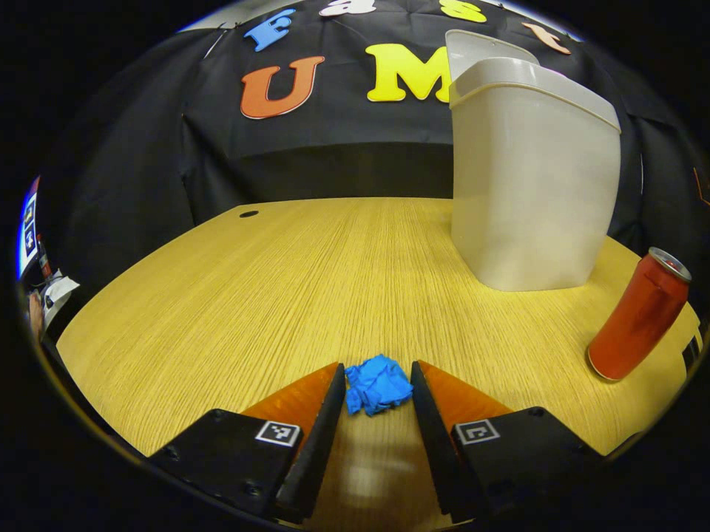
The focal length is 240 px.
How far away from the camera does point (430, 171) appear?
0.583 metres

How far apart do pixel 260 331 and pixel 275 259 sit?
0.141 metres

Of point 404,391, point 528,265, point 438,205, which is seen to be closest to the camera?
point 404,391

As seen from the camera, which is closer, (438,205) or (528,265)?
(528,265)

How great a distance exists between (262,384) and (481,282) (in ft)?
0.758

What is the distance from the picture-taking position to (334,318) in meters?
0.199

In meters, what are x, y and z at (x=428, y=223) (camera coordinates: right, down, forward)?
(0.131, -0.088, 0.402)

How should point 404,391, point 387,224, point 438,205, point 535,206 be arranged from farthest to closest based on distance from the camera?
point 438,205 → point 387,224 → point 535,206 → point 404,391

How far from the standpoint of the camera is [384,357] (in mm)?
145

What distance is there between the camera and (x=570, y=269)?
0.181m

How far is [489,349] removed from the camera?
15.0 centimetres

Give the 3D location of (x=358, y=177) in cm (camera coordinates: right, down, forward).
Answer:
(0.5, -28.3, 62.4)

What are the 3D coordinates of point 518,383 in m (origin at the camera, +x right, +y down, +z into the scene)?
(0.111, 0.094, 0.115)

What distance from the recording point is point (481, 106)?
149 millimetres

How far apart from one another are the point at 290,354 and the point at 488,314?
0.174m

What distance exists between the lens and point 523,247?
18.0 cm

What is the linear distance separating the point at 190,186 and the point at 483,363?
95.3 centimetres

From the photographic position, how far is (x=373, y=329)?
0.183 meters

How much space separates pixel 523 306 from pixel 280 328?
232mm

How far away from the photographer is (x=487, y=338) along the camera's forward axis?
0.160 metres

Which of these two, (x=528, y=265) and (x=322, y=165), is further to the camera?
(x=322, y=165)

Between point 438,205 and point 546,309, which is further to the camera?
point 438,205

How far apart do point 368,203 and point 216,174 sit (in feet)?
1.810
